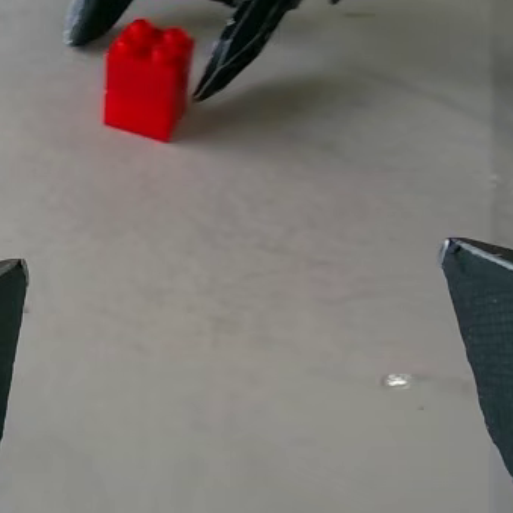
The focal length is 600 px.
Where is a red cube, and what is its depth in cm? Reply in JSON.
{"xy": [149, 59], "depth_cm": 25.0}
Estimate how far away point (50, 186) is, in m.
0.24
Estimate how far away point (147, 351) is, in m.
0.19
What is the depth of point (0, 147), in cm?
25.0
